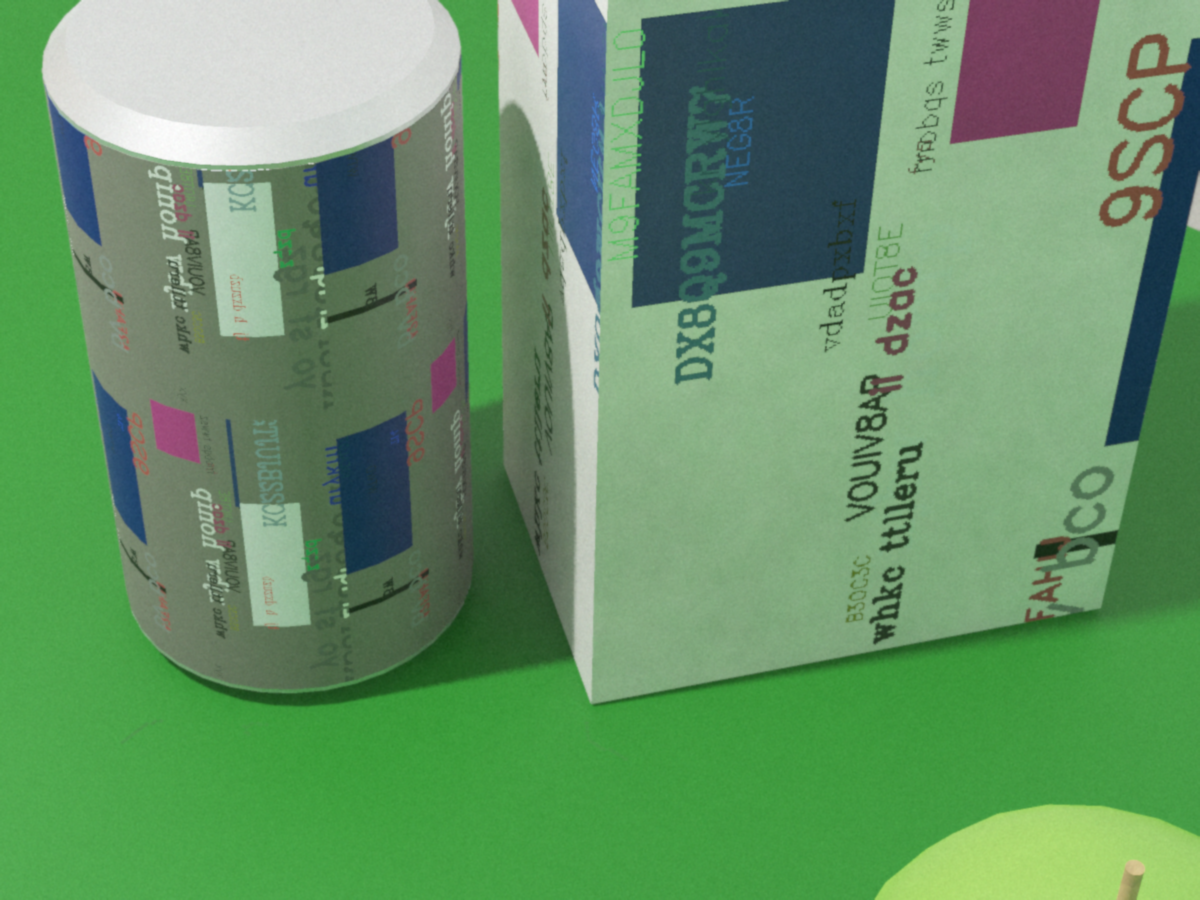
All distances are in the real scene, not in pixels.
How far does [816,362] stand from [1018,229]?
0.129ft

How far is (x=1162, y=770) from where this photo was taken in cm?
40.9

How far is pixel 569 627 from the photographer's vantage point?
42.6cm

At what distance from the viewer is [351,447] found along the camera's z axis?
381 mm

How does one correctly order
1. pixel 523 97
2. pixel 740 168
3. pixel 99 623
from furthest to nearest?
pixel 99 623
pixel 523 97
pixel 740 168

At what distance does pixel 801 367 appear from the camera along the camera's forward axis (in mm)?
378

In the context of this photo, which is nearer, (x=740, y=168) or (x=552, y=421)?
(x=740, y=168)

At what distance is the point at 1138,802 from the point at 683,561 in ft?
0.30

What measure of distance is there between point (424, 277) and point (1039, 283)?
0.335ft

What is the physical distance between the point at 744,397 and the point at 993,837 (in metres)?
0.09

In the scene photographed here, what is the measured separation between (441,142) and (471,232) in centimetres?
17.0

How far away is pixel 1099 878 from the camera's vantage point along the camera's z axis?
30.5cm

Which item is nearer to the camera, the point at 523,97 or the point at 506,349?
the point at 523,97

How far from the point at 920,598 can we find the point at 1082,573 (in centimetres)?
3.3

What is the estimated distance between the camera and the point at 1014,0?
0.34 metres

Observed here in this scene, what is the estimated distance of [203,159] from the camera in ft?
1.11

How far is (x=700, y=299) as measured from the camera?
36.3cm

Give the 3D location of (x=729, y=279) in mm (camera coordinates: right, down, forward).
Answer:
(21, -27, 362)

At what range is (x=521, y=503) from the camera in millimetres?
455

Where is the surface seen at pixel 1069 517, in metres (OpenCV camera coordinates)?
(0.086, 0.012, 0.420)

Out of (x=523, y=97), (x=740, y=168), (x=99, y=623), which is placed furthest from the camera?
(x=99, y=623)

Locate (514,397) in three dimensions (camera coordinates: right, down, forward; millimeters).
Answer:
(-17, -10, 444)

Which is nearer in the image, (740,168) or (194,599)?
(740,168)
